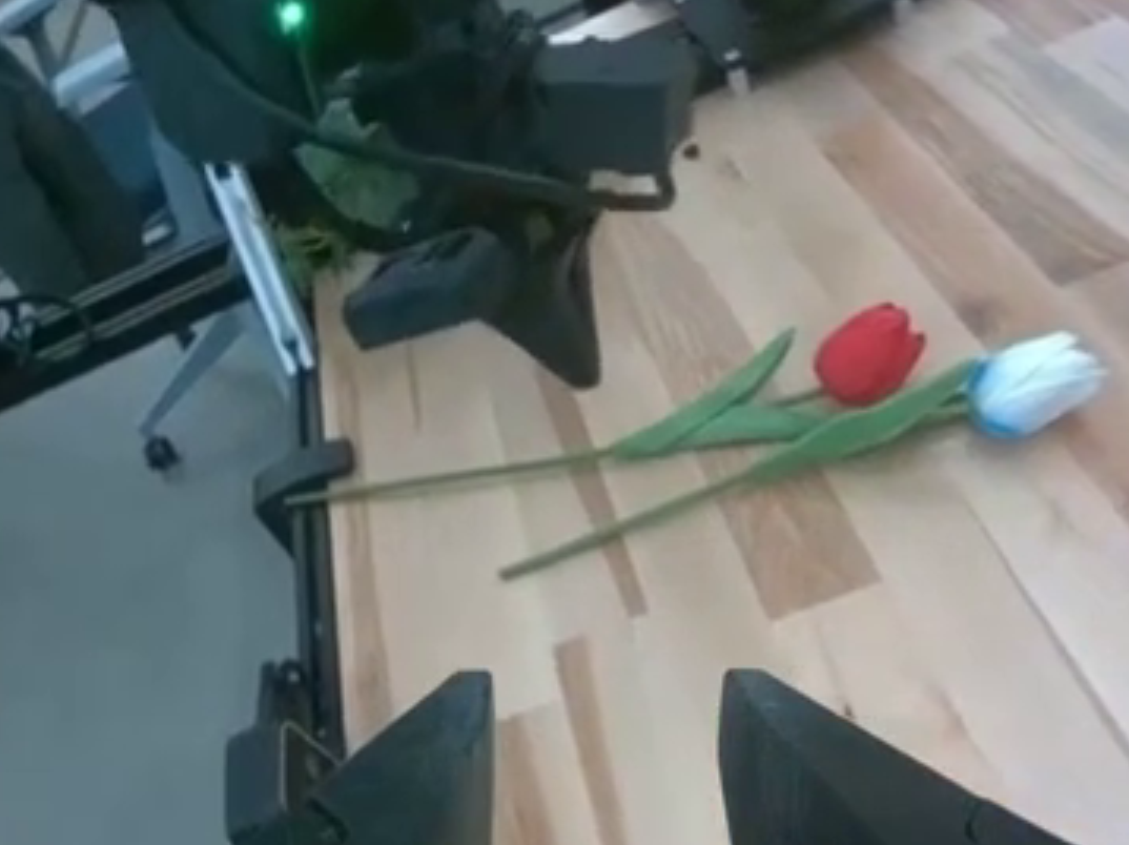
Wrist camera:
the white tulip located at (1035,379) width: 0.034 m
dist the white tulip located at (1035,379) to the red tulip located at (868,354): 0.069 m
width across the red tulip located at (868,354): 0.045 m
